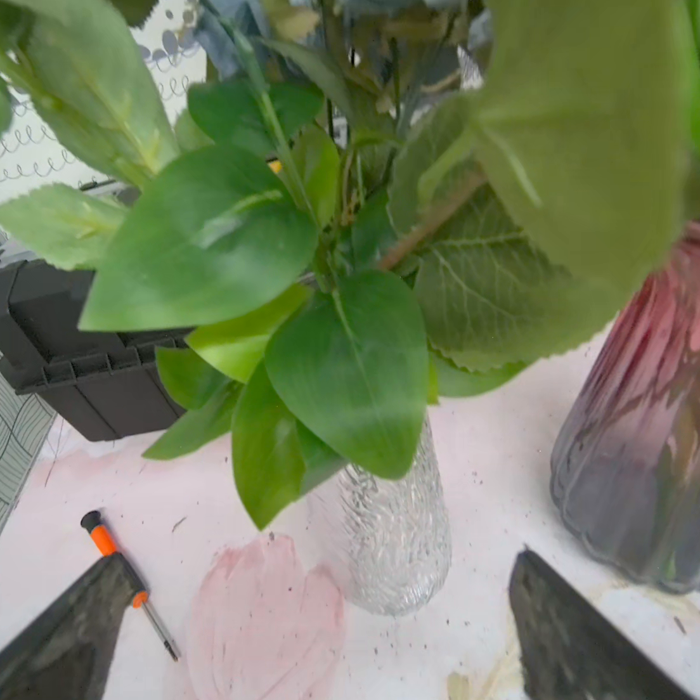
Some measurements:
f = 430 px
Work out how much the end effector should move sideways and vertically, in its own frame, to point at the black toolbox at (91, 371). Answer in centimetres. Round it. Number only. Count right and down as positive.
[-19, 9]
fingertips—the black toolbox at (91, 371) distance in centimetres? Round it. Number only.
32
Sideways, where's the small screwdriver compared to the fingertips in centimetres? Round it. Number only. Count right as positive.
-19
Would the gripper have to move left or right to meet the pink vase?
right
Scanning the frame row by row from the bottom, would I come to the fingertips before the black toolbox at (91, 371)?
yes
